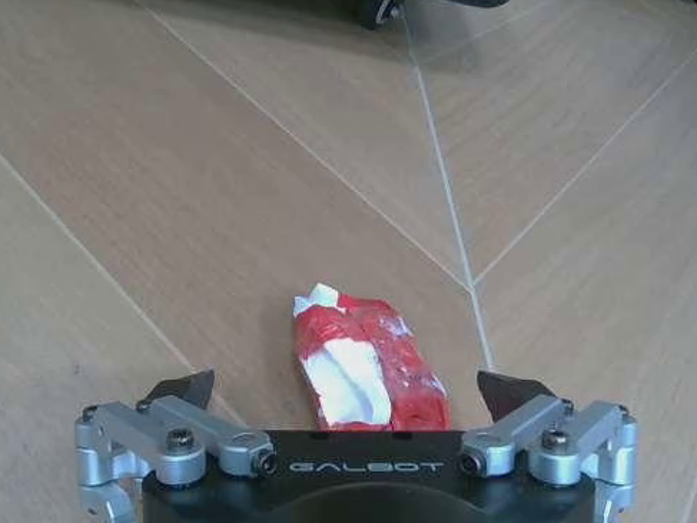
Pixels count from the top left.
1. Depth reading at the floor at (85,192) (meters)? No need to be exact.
0.27 meters
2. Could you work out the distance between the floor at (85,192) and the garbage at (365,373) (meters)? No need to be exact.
0.17 meters
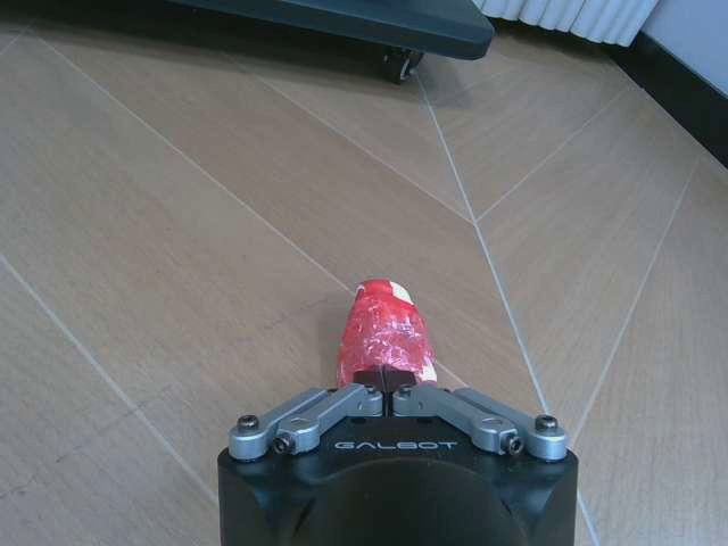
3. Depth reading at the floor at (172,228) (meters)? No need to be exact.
0.31 meters
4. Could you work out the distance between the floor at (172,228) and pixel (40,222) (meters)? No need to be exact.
0.08 meters
